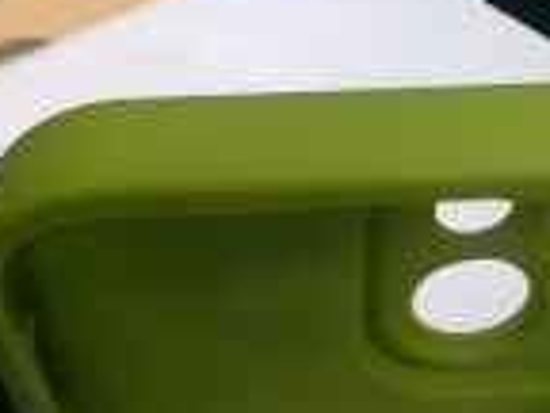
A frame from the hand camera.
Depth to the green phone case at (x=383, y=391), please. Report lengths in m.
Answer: Approx. 0.088 metres.
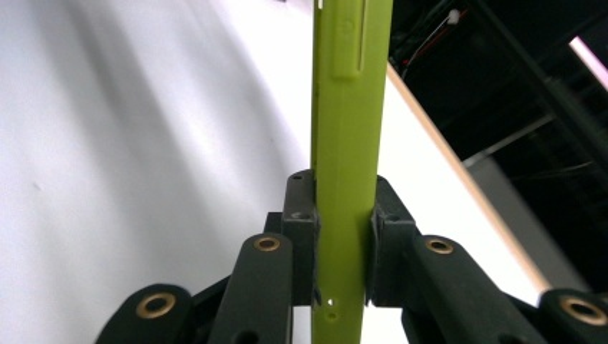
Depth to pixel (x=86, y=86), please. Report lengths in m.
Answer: Approx. 0.149 metres.
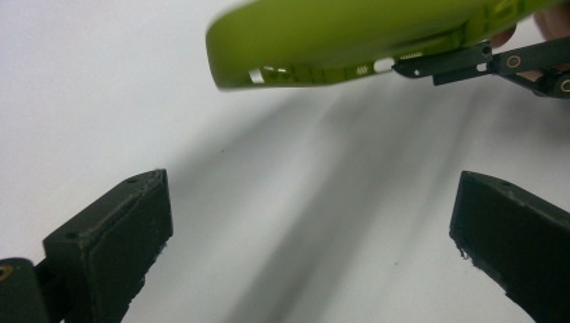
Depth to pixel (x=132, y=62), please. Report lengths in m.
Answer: Approx. 0.223 metres.
